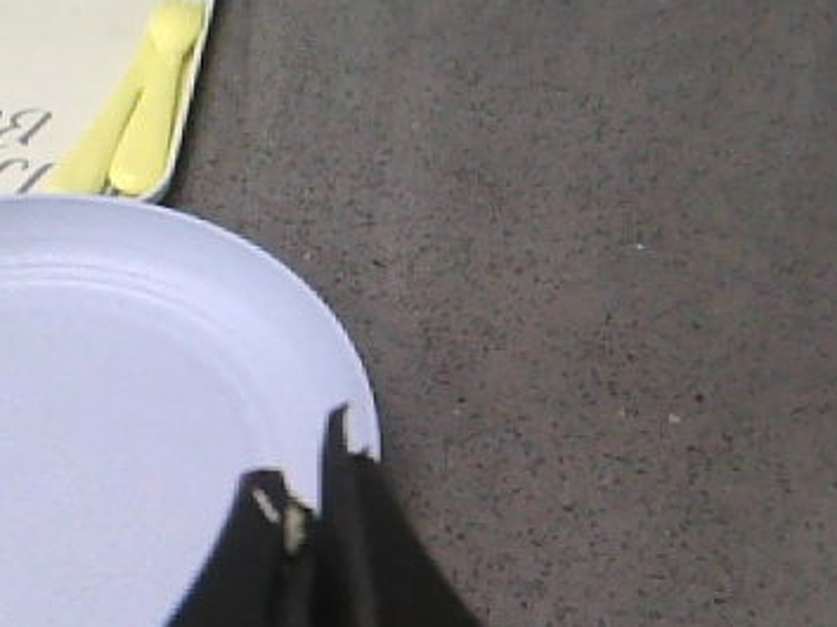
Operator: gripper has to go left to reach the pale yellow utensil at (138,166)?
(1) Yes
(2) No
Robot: (1)
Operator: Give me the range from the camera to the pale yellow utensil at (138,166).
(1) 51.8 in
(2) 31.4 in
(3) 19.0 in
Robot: (3)
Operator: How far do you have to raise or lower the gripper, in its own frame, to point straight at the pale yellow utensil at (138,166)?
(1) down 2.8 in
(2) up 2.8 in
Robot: (1)
